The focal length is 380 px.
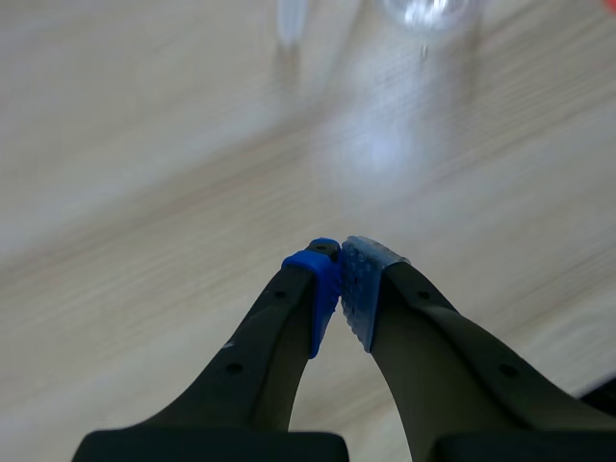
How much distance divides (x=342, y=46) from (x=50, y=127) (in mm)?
189

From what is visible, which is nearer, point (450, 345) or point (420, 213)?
point (450, 345)

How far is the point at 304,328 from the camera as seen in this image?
0.320 ft

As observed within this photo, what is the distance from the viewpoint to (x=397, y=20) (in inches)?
9.37

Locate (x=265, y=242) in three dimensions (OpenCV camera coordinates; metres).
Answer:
(-0.025, 0.002, 0.211)

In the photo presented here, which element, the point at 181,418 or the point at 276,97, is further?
the point at 276,97

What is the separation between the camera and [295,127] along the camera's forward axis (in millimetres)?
226

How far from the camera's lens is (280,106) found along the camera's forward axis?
229mm

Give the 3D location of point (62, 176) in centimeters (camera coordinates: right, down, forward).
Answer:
(-15.0, -3.8, 22.6)

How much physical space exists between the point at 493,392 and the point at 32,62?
31.5cm

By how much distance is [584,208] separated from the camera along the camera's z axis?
0.20m

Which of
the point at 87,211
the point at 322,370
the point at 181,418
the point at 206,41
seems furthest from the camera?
the point at 206,41

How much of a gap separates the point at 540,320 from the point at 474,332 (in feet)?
0.49

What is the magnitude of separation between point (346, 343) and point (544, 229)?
0.12 m

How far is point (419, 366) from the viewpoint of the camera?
0.08 m

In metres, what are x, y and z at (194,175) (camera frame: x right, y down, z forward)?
(-0.068, -0.037, 0.222)

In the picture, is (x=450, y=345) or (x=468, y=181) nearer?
(x=450, y=345)

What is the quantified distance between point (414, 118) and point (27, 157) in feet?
0.78

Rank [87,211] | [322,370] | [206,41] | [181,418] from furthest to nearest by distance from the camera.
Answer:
[206,41], [87,211], [322,370], [181,418]

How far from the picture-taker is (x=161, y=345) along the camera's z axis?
0.661 ft

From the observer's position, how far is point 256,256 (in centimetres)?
20.9

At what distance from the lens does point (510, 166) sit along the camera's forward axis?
21.3 cm
